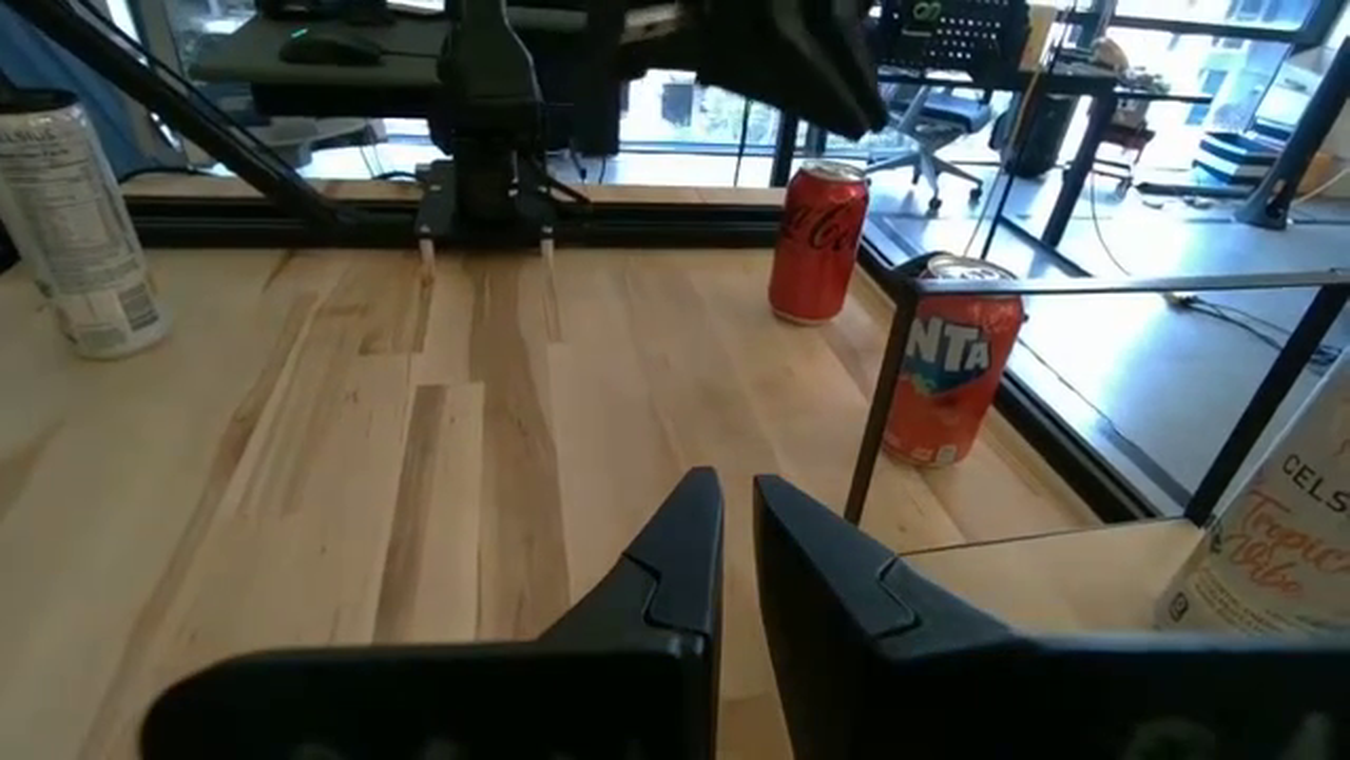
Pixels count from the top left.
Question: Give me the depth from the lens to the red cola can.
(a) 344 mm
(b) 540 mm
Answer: (b) 540 mm

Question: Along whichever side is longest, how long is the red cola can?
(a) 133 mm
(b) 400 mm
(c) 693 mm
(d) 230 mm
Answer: (a) 133 mm

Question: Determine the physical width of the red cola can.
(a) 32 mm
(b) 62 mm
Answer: (b) 62 mm

